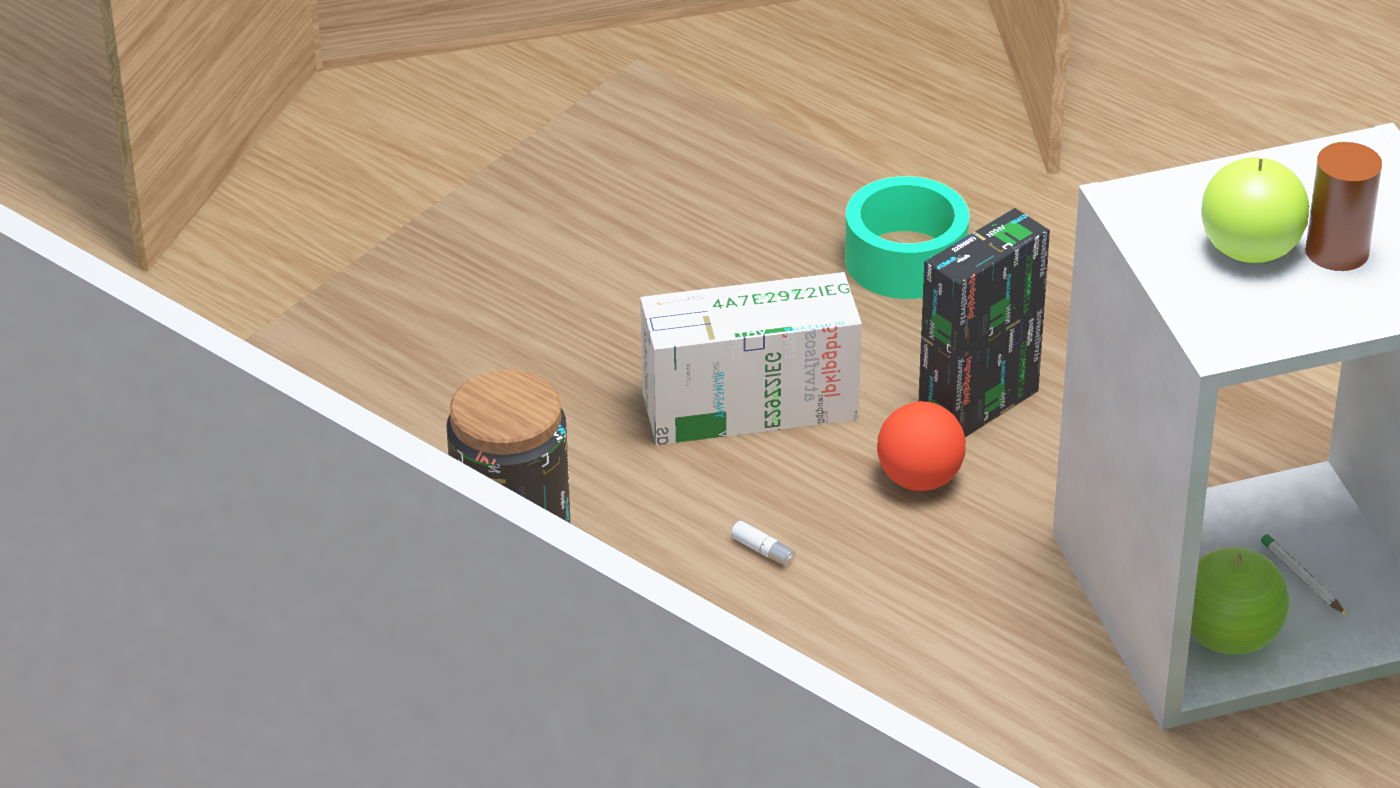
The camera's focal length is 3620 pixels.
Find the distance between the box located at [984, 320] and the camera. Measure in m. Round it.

2.7

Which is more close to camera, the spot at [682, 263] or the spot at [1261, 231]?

spot at [1261, 231]

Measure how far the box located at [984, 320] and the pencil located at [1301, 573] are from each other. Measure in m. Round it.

0.3

